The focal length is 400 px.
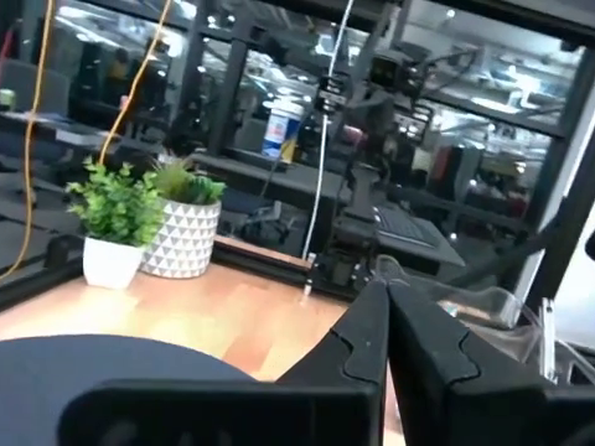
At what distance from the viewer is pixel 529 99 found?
3128 millimetres

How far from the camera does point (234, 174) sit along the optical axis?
108.9 centimetres

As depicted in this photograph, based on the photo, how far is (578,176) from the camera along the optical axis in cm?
64.9

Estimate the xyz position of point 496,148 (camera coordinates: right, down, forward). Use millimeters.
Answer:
(1684, -635, 3247)

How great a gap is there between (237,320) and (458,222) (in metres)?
3.208

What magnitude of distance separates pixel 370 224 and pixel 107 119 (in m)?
3.757

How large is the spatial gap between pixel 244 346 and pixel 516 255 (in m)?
0.496

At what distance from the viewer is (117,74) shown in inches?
149.34

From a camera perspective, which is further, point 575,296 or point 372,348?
point 575,296

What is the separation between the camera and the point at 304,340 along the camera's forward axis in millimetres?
572

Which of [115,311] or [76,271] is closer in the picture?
[115,311]

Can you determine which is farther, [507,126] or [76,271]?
[507,126]

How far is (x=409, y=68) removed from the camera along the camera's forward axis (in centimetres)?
59.3

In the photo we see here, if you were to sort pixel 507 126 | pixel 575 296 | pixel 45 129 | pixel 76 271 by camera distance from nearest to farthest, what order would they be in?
pixel 76 271
pixel 45 129
pixel 575 296
pixel 507 126

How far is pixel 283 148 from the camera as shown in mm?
1444

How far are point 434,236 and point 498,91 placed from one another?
8.273 feet

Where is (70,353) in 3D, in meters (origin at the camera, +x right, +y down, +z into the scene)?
(-0.228, 0.132, 0.423)

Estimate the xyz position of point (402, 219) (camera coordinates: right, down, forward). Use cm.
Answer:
(35.0, -1.0, 130.9)

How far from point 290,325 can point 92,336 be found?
261 millimetres

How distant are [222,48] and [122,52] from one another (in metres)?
0.992

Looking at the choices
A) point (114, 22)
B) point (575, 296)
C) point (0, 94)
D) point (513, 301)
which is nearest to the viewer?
point (513, 301)

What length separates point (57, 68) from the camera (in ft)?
12.507

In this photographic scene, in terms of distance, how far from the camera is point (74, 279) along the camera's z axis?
58.3 cm
